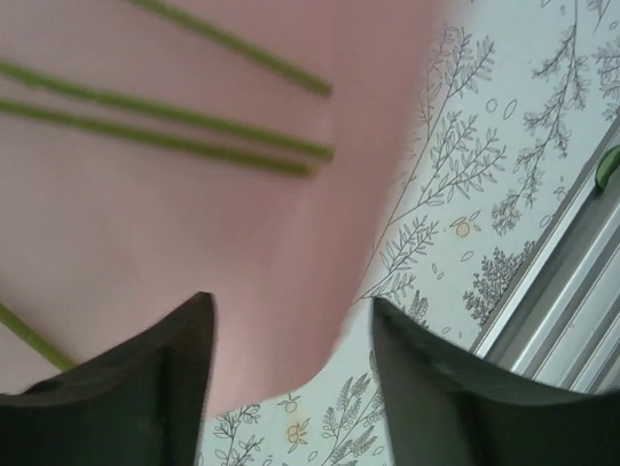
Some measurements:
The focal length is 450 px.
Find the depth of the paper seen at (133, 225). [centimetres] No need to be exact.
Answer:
About 18 cm.
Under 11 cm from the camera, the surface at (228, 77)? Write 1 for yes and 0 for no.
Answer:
0
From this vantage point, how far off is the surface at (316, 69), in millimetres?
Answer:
About 195 mm from the camera.
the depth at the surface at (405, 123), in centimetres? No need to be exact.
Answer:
About 21 cm from the camera.
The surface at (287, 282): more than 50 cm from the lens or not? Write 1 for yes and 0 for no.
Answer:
0
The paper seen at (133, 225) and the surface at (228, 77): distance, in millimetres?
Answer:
Around 72 mm.
